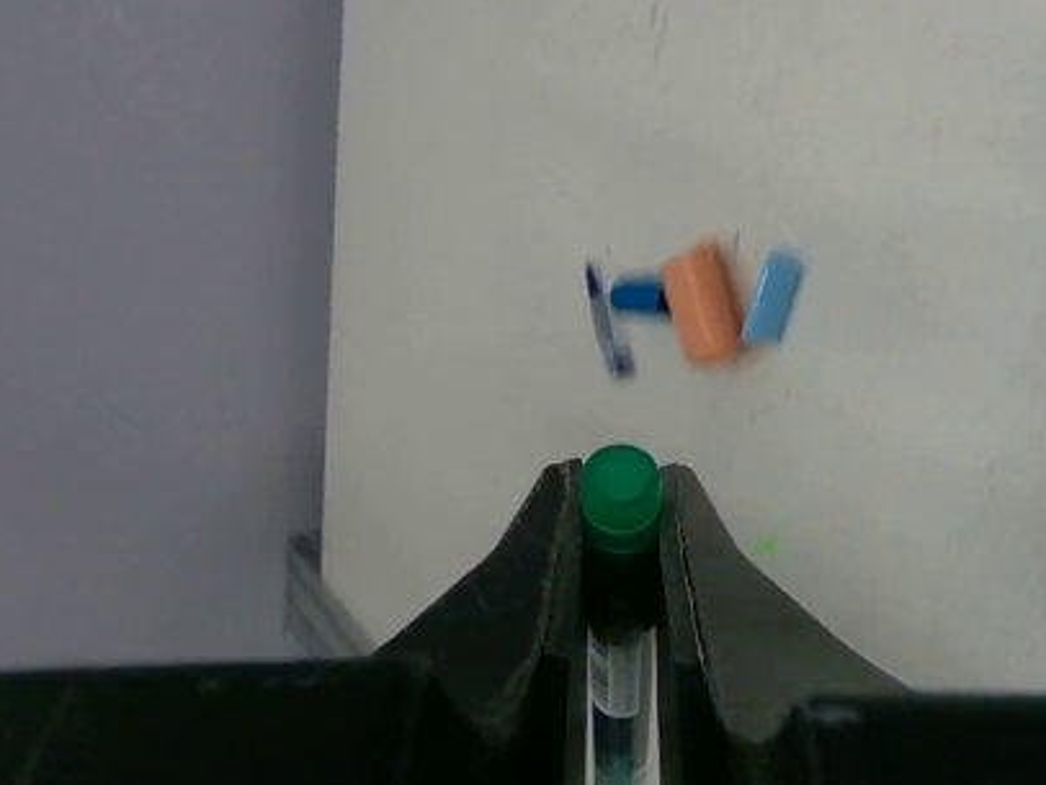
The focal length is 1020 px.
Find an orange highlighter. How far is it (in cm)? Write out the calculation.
Location: (702, 302)
Edges: (687, 253), (720, 362)
Size in the image = √((720 - 687)² + (362 - 253)²) = 114 px
Physical size ≈ 4.0 cm
Distance from the camera = focal length · physical size / size in the image = 1020 · 4.0 / 114 = 35.8 cm
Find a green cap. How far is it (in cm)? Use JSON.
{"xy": [622, 490], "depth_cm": 11.4}
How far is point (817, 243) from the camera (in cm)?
33.5
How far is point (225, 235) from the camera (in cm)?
64.9
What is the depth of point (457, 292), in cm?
52.9
